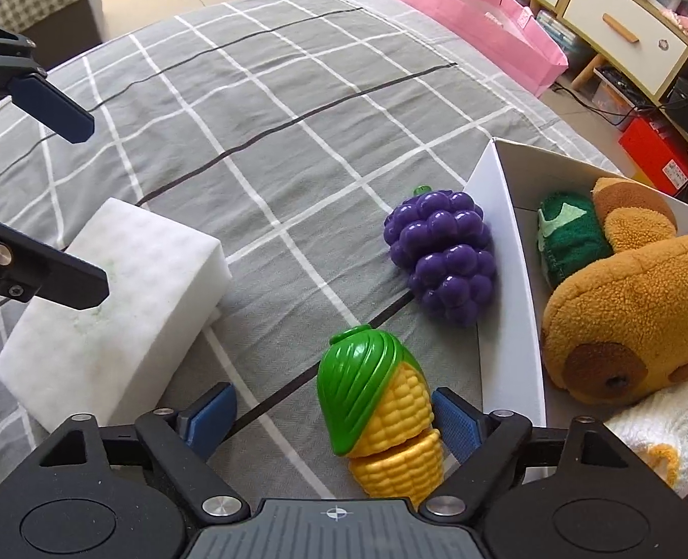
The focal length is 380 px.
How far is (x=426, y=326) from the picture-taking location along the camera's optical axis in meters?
0.17

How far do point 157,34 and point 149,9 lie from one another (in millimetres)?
1134

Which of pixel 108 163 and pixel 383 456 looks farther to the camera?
pixel 108 163

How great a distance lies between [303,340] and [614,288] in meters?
0.13

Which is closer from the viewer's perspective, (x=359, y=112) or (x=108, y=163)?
(x=108, y=163)

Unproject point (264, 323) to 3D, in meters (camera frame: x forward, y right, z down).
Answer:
(0.162, -0.035, 0.019)

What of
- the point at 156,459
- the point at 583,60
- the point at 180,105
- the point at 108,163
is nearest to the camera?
the point at 156,459

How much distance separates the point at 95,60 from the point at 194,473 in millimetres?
365

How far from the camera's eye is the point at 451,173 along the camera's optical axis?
0.22 m

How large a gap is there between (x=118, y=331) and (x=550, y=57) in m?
0.48

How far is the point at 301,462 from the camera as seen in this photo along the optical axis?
13.6 cm

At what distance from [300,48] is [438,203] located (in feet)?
0.68

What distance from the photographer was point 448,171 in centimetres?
21.8

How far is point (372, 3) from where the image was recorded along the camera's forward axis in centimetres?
33.2

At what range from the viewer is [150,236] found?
122 millimetres

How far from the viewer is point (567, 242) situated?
162mm

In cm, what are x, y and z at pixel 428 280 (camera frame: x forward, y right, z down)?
(15.2, 3.5, 0.0)

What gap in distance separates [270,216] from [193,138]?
0.08m

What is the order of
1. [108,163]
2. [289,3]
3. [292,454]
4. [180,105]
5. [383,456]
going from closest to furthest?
[383,456]
[292,454]
[108,163]
[180,105]
[289,3]

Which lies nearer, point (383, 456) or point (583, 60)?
point (383, 456)

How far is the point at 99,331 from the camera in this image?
0.342ft

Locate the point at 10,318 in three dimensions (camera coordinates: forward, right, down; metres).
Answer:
(0.136, -0.169, 0.016)

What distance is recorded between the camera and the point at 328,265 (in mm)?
179
